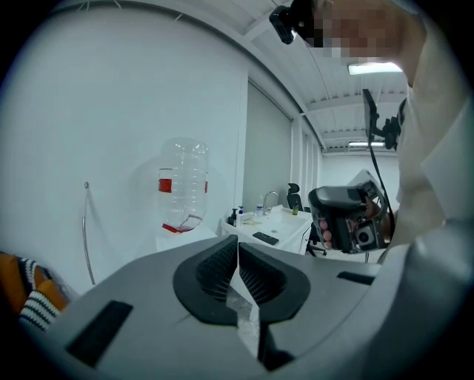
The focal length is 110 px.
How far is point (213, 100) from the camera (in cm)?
74.2
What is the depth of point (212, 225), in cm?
82.7
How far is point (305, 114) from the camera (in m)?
2.018
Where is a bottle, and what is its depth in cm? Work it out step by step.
Location: (185, 157)
Opposite edges: (159, 184), (207, 186)
Span in pixels = √((207 - 159)² + (186 - 184)²) = 48 px
Physical span ≈ 21.7 cm
Distance from the camera = focal length × physical span / span in pixels = 110 × 21.7 / 48 = 49.7 cm
